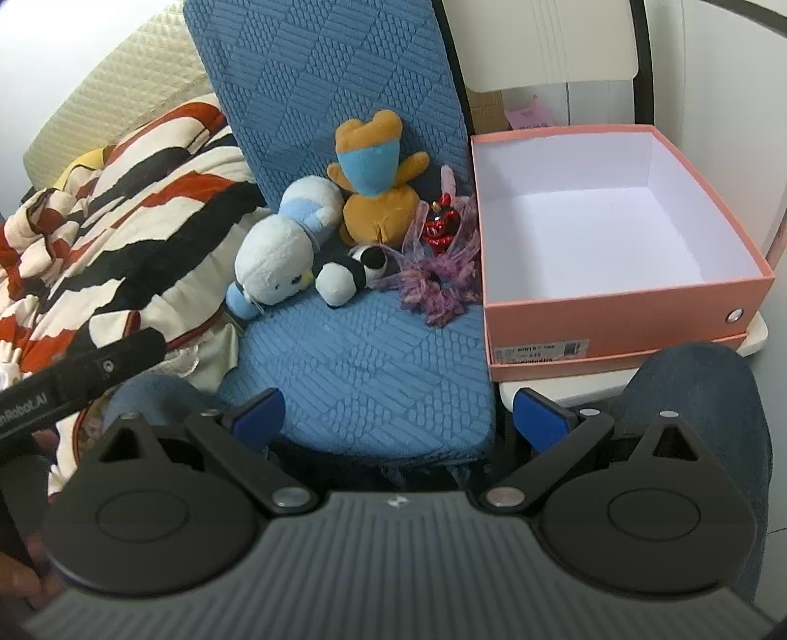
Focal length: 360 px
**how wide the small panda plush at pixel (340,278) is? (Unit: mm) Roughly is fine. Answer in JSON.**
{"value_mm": 51}

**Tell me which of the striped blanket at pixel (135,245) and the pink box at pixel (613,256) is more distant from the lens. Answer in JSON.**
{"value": "striped blanket"}

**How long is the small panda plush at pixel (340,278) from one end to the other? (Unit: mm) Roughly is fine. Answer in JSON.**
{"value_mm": 104}

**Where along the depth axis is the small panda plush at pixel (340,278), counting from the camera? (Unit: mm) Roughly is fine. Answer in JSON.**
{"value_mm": 472}

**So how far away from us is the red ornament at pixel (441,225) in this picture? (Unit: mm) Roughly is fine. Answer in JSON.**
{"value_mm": 446}

